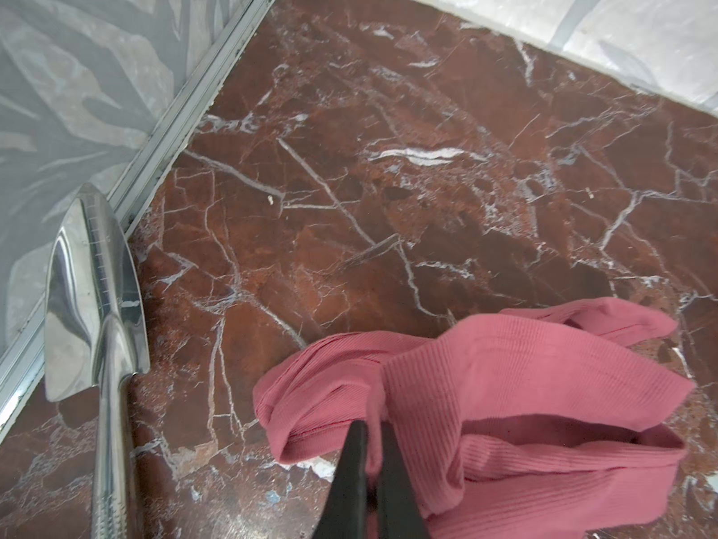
In three-dimensional space, how far apart are point (271, 295) and point (512, 134)? Round it. Spell it out.
twelve inches

Report the depth value at point (140, 70). Round it. Spell it out.
thirteen inches

What's the camera's distance to point (368, 242)? Round it. Spell it out.
eleven inches

What's the camera's distance to point (512, 134)? Round it. Spell it out.
twelve inches

From the camera's viewpoint, is point (684, 203) closer in than point (146, 474)? Write 1 for yes and 0 for no.
0

